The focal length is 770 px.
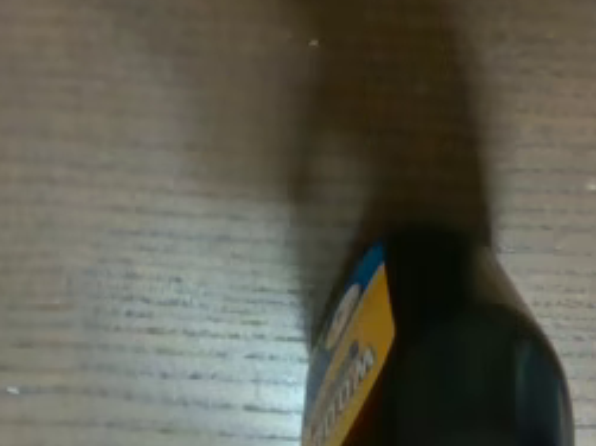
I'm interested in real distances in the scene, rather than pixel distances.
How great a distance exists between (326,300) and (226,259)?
0.075 feet

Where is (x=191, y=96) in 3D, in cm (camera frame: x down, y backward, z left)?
(-2.5, -15.6, 2.1)

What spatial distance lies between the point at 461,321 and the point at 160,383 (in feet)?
0.28

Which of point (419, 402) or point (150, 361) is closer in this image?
point (419, 402)

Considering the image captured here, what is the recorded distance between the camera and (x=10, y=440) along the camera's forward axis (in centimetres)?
17.8

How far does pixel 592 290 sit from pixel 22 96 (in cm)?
12.5

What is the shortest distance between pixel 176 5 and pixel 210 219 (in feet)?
0.14

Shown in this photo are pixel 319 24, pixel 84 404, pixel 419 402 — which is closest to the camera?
pixel 419 402

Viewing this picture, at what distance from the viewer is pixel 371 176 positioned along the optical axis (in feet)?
0.52

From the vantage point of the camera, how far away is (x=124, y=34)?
154mm

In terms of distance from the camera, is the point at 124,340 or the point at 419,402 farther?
the point at 124,340

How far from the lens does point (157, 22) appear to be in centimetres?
15.3

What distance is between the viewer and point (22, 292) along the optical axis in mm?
168

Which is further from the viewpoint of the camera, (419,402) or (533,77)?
(533,77)

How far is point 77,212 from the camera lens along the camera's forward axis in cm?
16.3

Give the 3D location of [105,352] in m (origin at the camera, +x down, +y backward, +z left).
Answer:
(0.029, -0.172, 0.042)

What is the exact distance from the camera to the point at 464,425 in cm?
9.2

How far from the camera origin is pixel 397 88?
0.507ft

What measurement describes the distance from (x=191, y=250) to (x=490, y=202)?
0.06 metres

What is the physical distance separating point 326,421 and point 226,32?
0.08 metres

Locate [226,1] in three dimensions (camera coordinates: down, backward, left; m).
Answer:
(-0.042, -0.151, 0.013)

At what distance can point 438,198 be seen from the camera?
0.16 metres

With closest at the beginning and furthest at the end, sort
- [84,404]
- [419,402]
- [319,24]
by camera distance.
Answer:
[419,402], [319,24], [84,404]
